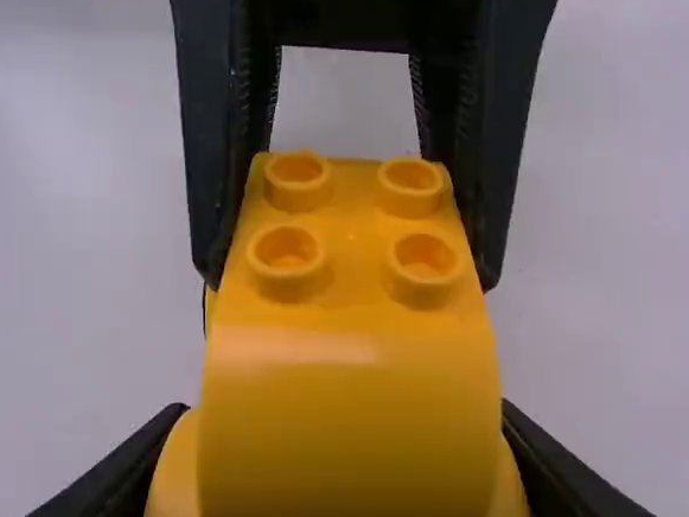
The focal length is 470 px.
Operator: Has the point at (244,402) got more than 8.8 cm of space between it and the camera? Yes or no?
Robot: No
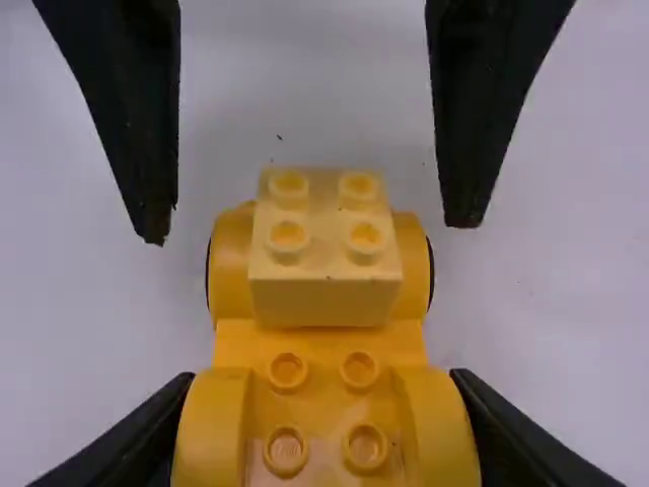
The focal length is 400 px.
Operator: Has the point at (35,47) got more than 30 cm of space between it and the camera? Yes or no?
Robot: No
